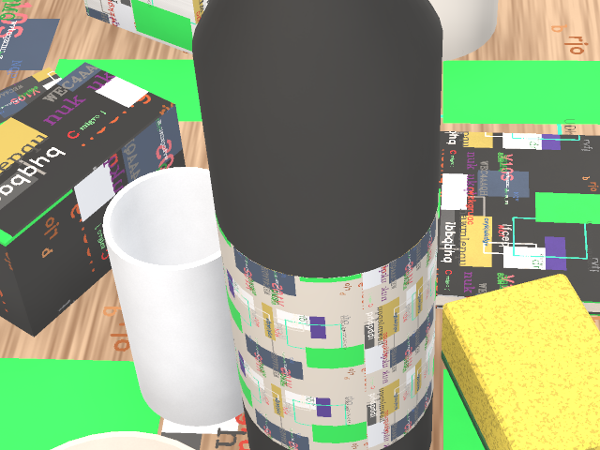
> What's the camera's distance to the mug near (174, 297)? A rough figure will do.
0.55 m.
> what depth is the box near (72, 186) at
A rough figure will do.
0.64 m.
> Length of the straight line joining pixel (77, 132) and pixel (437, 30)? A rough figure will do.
0.28 m.
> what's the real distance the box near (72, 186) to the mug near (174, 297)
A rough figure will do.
0.12 m.
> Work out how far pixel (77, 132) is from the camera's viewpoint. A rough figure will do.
0.67 m.
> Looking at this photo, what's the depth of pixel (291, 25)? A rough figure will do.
0.41 m.
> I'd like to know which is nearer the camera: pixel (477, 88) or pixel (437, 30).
Pixel (437, 30).
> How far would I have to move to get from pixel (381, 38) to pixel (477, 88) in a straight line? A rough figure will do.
0.38 m.
